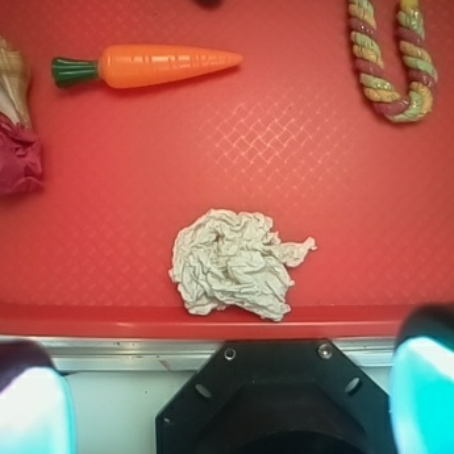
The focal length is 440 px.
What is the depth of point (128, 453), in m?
0.28
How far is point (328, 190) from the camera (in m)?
0.30
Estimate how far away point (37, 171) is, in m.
0.28
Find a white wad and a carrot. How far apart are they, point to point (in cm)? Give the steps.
White wad: at (230, 263), depth ~ 27.0 cm
Carrot: at (159, 67), depth ~ 28.8 cm
Difference across the image ~ 13.6 cm
Depth difference = 28.8 - 27.0 = 1.8 cm
Total distance = sqrt(difference across the image**2 + depth difference**2) = sqrt(13.6**2 + 1.8**2) = 13.7 cm
